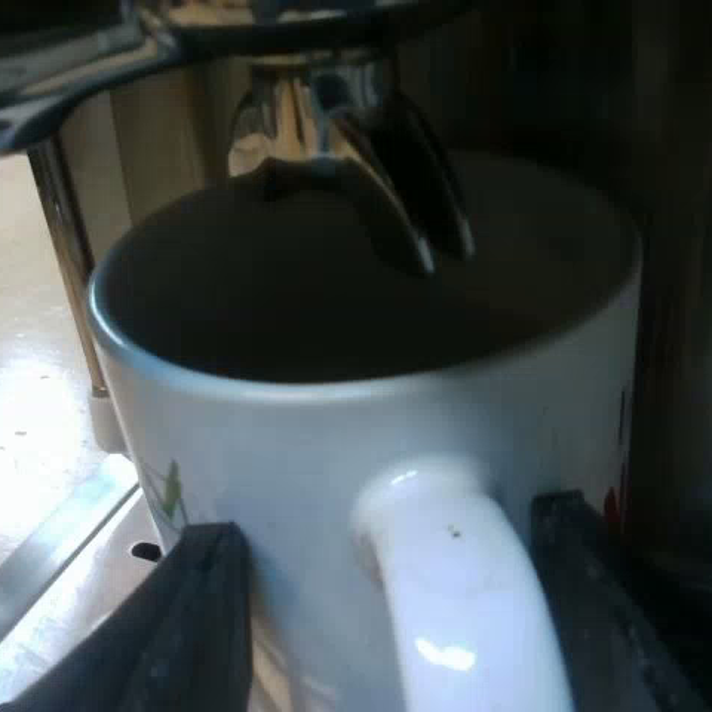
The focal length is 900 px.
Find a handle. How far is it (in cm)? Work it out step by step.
Location: (467, 623)
Edge pixels: (391, 617), (536, 578)
Apparent size = √((536 - 391)² + (617 - 578)²) = 150 px
Real size ≈ 1.6 cm
Depth = focal length · real size / apparent size = 900 · 1.6 / 150 = 9.6 cm
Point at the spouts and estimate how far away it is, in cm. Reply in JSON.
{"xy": [408, 193], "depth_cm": 12.0}
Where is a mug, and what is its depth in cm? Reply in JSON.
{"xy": [312, 445], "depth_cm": 11.0}
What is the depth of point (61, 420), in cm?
36.8
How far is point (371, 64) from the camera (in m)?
0.11
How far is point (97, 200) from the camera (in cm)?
19.2
